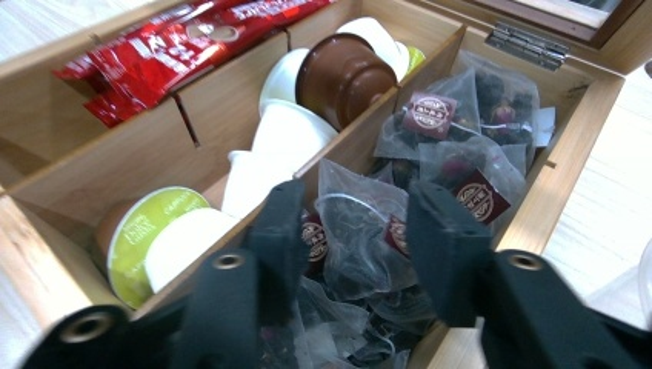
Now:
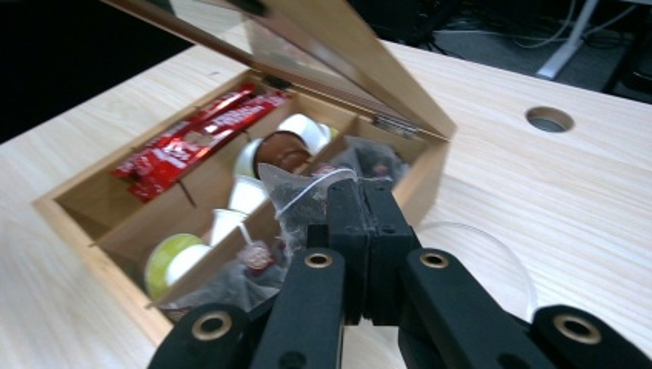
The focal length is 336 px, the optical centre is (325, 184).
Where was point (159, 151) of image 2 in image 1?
[140, 44]
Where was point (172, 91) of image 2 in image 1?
out of view
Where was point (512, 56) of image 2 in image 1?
hidden
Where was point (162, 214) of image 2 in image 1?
[142, 150]
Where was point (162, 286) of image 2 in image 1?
[138, 277]
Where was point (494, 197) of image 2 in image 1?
[622, 175]
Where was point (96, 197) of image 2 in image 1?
[28, 112]
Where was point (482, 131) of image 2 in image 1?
hidden
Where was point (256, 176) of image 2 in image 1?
[300, 103]
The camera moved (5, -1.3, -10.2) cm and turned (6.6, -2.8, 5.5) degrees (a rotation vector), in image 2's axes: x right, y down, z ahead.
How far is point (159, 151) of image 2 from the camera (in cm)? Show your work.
Match in image 1: (140, 44)
Lens distortion: small
Without the rotation = (140, 44) rotated by (-6.6, 2.8, -5.5) degrees = (157, 107)
Parallax in y = 107 − 151 = -44 px
Pixels from centre = 107 − 184 = -77 px
Depth = (focal length × move down − pixels from centre × move ahead) / parallax = (336 × (-1.3) − (-77) × (-10.2)) / (-44) = (-436.8 − 785.4) / (-44) = -1222.2 / (-44) = 27.8 cm
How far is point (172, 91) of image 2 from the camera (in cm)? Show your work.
Match in image 1: out of view, so can't triangulate
Estimated depth ≈ 48.6 cm
